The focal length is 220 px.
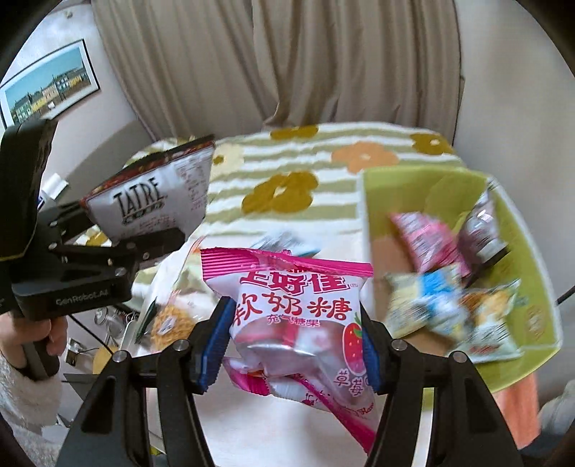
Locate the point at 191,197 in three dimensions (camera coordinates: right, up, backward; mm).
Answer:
(-72, 35, -149)

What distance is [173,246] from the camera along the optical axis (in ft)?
0.497

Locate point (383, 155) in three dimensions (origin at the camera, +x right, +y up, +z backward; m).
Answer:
(0.394, 0.375, -0.815)

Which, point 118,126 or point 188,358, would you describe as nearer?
point 188,358

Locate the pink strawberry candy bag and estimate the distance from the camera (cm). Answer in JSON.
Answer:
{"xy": [298, 313], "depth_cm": 8.6}

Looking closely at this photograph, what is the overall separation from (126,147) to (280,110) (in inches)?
41.32

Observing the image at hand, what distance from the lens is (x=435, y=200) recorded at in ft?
1.037

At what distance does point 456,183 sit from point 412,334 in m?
0.256

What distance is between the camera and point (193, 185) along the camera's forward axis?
0.147 m

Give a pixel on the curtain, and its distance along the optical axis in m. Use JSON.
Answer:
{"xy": [323, 65], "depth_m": 0.919}

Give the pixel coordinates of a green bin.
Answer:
[525, 252]

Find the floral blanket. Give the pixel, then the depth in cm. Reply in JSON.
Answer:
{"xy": [288, 162], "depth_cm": 90.7}

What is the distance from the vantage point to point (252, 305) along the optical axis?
87mm

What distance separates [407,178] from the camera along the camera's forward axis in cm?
30.1

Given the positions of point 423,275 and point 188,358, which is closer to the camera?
point 188,358

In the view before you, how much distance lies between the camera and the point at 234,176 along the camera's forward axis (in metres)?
0.924

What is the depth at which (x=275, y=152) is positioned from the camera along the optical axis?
3.223ft

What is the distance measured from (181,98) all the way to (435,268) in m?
1.697

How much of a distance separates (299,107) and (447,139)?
93.5cm

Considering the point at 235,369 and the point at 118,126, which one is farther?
the point at 118,126

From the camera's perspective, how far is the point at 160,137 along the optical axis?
1337 mm
